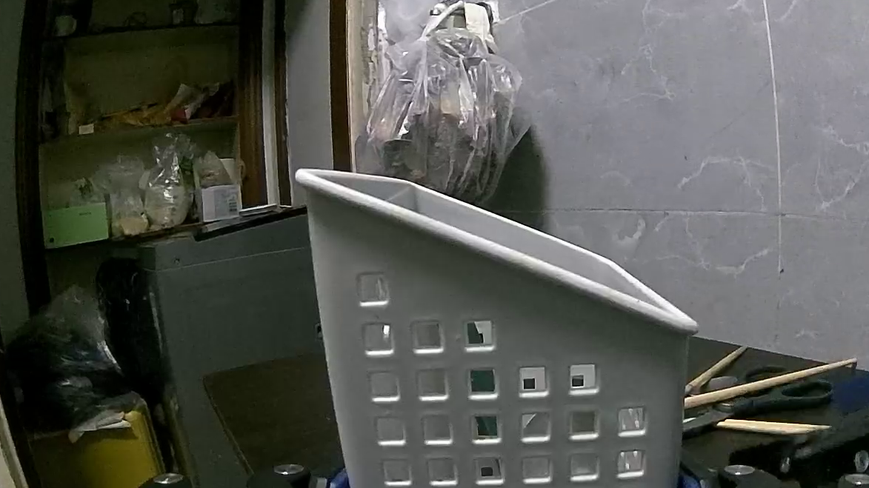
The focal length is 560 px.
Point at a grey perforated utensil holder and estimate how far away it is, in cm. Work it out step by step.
Location: (501, 395)
Endpoints: (331, 388), (682, 386)
Size in pixels = sqrt((682 - 331)^2 + (388 - 386)^2) = 351 px
Real size: about 7.1 cm
Depth = focal length * real size / size in pixels = 560 * 7.1 / 351 = 11.3 cm
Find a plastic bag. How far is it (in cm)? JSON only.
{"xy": [441, 114], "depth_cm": 62.7}
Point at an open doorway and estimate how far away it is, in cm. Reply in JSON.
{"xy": [152, 99], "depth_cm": 156.4}
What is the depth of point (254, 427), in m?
0.41
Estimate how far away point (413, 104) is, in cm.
61.2
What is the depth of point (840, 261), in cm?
46.3
